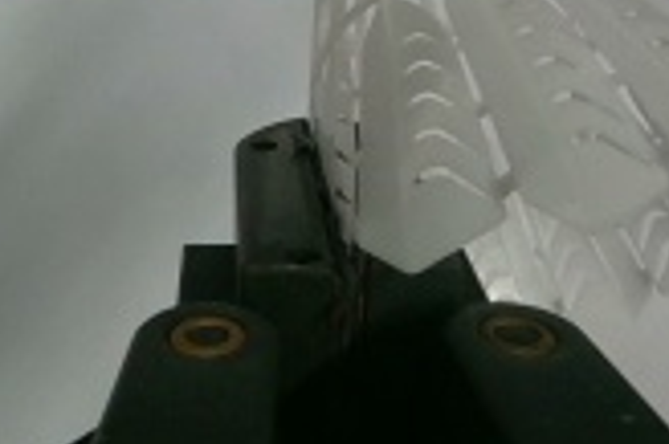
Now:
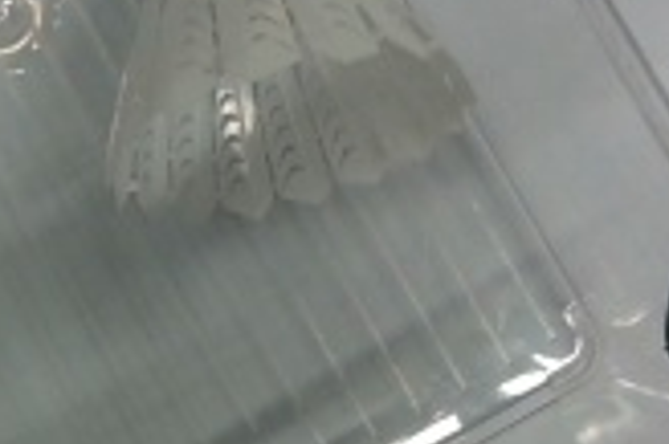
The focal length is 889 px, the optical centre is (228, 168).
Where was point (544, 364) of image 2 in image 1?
out of view
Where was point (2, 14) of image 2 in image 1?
out of view
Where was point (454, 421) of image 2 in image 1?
out of view
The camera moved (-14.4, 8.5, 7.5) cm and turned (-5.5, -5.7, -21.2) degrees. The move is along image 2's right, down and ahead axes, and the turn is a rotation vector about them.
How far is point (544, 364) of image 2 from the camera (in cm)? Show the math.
Match in image 1: out of view, so can't triangulate
Depth by eye ≈ 18.5 cm
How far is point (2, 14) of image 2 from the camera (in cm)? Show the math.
Match in image 1: out of view, so can't triangulate
Depth by eye ≈ 19.1 cm
